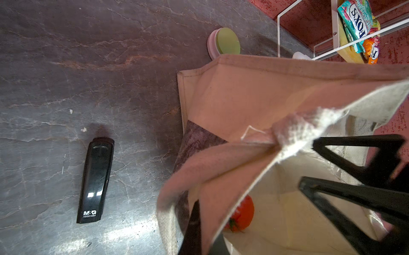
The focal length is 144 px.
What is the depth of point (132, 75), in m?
0.25
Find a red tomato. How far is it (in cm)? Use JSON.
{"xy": [242, 213], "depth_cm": 26.3}
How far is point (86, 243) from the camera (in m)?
0.20
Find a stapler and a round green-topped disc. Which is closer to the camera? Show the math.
Stapler: at (96, 179), depth ≈ 18.8 cm
Round green-topped disc: at (227, 41), depth ≈ 33.6 cm
Comparison: 18.8 < 33.6
Closer: stapler
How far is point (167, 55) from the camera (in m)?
0.29
